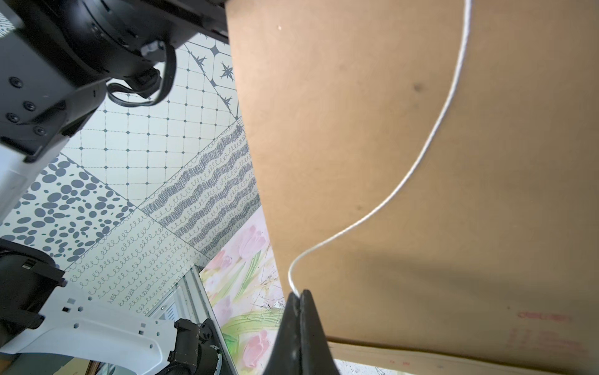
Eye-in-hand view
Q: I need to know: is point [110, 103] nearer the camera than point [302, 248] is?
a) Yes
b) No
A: b
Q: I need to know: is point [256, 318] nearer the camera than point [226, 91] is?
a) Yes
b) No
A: a
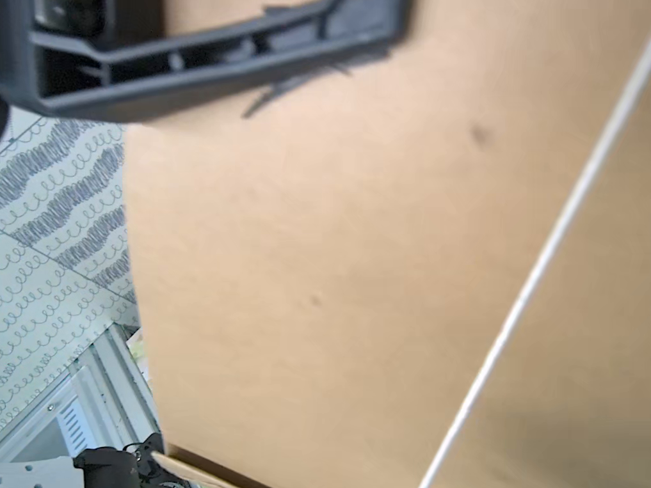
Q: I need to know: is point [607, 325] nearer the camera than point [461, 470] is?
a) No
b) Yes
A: b
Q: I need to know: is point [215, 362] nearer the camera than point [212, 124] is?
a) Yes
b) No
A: b
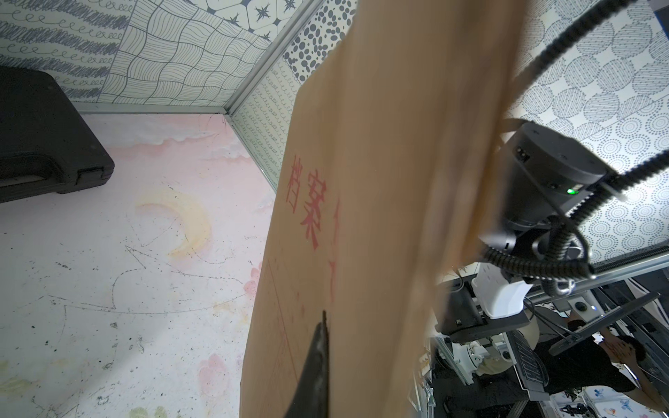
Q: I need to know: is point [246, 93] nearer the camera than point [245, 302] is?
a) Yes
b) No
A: b
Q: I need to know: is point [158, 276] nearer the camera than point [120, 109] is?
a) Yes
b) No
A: a
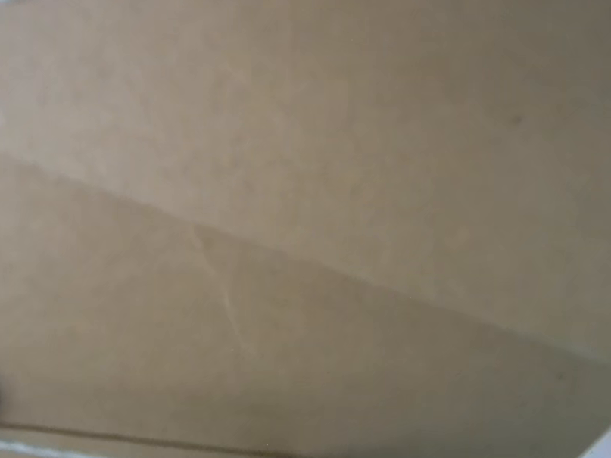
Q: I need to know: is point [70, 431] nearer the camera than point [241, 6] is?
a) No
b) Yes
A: a
